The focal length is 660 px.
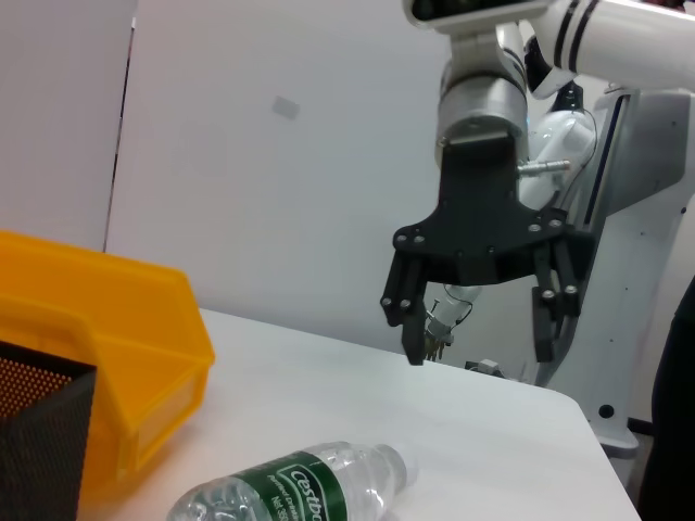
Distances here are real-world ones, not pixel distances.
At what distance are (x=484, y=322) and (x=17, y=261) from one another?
7.473 feet

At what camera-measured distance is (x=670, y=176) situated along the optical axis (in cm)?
189.3

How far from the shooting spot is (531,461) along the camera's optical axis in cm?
57.6

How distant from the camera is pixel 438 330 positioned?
2.013m

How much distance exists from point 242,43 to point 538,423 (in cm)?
54.4

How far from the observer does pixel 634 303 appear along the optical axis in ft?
6.420

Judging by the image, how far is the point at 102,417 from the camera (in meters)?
0.363

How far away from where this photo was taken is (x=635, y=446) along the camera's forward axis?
1.961 meters

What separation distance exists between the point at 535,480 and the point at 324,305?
36.5 centimetres

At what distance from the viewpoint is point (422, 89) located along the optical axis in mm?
793

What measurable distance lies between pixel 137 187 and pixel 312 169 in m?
0.220

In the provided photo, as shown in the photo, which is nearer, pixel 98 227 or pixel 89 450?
pixel 89 450

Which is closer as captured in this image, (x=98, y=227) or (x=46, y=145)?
(x=46, y=145)

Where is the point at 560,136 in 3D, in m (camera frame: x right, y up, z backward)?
(0.592, 0.341, -1.787)

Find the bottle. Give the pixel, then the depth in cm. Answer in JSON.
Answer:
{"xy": [293, 488], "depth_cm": 34.8}

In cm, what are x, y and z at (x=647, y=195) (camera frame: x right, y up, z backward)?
(87.7, 19.2, -190.5)

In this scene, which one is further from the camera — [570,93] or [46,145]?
[570,93]

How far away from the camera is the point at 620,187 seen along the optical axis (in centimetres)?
190.8
